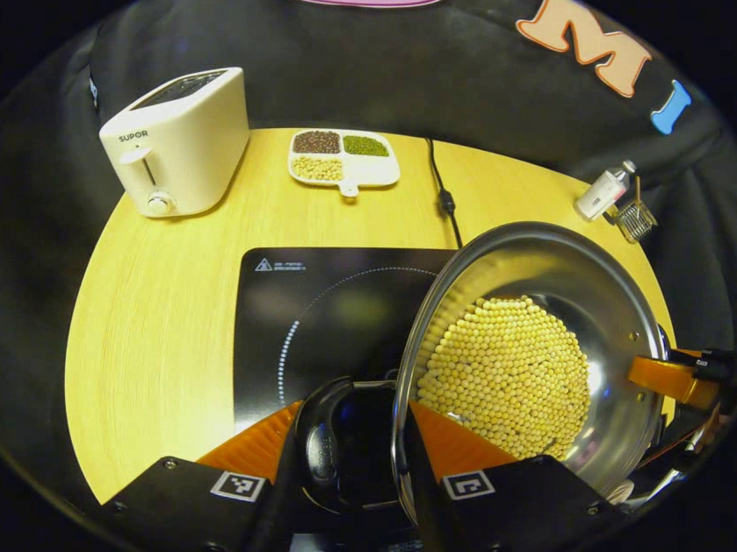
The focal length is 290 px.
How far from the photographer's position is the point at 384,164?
0.386 m

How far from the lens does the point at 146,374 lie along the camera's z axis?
0.191 meters

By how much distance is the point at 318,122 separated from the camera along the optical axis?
421mm

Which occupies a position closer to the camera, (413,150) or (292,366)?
(292,366)

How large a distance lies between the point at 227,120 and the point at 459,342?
0.363 m

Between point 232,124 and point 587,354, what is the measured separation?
0.489 m

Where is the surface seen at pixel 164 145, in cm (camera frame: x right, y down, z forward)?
(-18.9, -14.5, 18.5)

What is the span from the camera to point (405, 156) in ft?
1.396

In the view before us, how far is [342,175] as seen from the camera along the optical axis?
1.161ft

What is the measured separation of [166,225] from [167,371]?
0.660 ft

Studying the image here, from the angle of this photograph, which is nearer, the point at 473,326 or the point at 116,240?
the point at 473,326

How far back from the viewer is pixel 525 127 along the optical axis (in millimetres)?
420

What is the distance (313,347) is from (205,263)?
166 mm

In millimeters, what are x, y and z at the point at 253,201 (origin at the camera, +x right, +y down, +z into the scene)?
(-143, -108, 320)

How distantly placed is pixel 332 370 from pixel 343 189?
0.817ft

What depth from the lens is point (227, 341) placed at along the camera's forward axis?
22.9 centimetres

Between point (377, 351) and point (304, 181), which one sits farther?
point (304, 181)

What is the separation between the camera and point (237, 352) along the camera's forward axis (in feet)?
0.622

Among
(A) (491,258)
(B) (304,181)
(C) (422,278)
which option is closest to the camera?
(A) (491,258)

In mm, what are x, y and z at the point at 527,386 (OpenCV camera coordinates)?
(122, 93, 173)

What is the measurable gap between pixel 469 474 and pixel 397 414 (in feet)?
0.164

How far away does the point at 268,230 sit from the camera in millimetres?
302

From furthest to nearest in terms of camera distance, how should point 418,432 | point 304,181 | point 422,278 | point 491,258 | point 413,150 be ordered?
point 413,150 → point 304,181 → point 422,278 → point 491,258 → point 418,432
